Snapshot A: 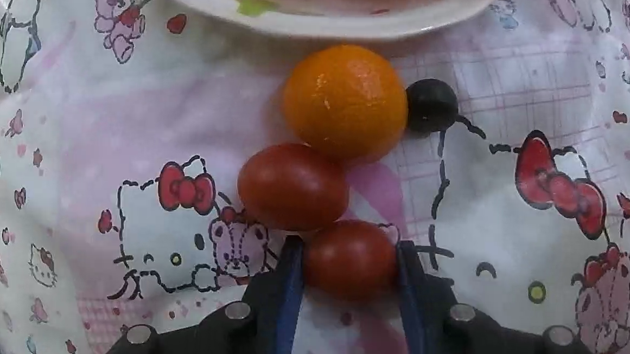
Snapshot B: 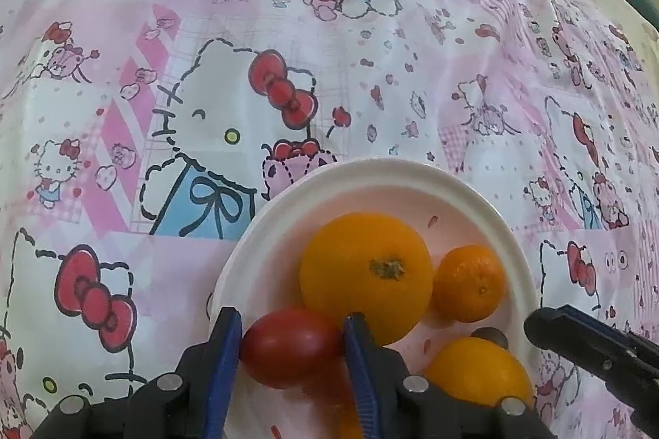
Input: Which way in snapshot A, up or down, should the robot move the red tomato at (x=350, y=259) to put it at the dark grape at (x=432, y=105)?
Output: Up
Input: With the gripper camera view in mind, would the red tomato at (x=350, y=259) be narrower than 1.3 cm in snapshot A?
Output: No
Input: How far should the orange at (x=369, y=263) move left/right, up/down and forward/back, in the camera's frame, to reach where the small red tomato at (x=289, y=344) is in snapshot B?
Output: Left by 3.1 cm, down by 2.9 cm, back by 1.0 cm
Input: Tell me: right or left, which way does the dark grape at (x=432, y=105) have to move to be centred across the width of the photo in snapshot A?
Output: Left
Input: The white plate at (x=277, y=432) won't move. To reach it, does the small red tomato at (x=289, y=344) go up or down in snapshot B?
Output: Down
